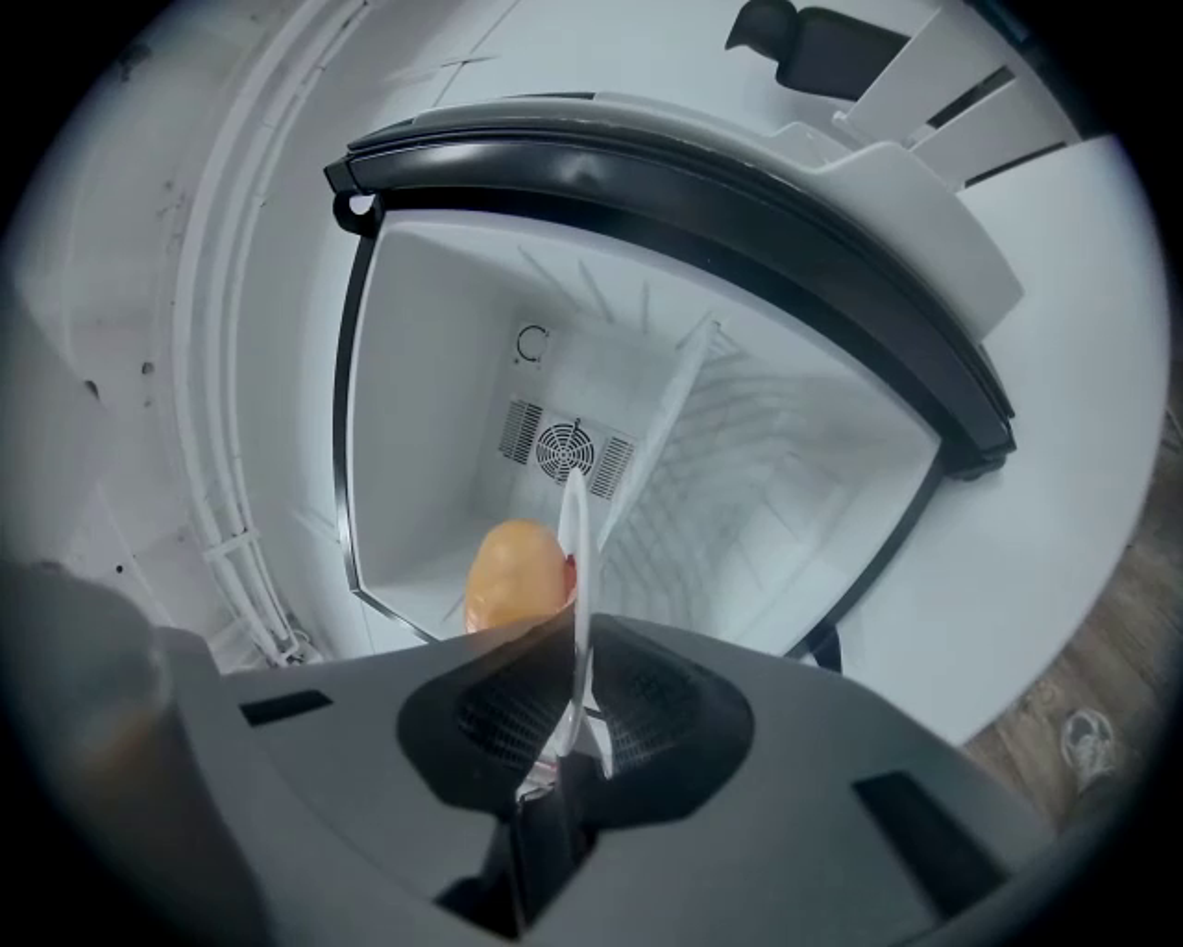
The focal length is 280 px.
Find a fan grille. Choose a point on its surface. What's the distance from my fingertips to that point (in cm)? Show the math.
Where the fingertips would meet: at (568, 607), depth ≈ 10.7 cm
Fan grille: at (564, 448), depth ≈ 37.9 cm
Forward = object depth − fingertip depth = 37.9 − 10.7 = 27.2 cm
Right of the fingertips ≈ -2.2 cm
Down from the fingertips ≈ -9.1 cm
Total distance = √(forward² + right² + down²) = √(27.2² + (-2.2)² + (-9.1)²) = 28.8 cm
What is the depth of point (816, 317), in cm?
10.3
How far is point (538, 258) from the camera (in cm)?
15.4
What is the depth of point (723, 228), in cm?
8.6
